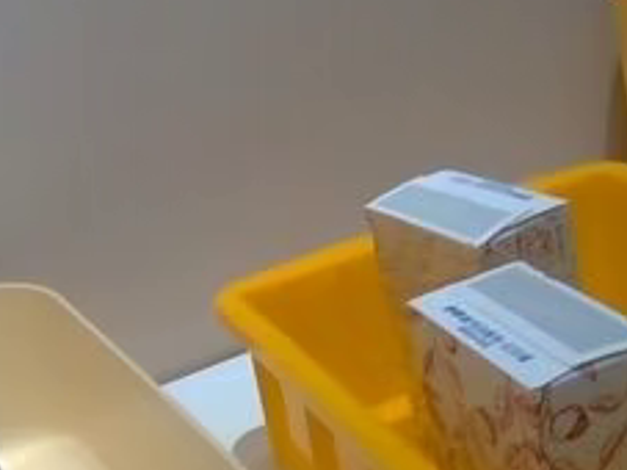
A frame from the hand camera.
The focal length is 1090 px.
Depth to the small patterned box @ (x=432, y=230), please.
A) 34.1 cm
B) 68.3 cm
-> A) 34.1 cm
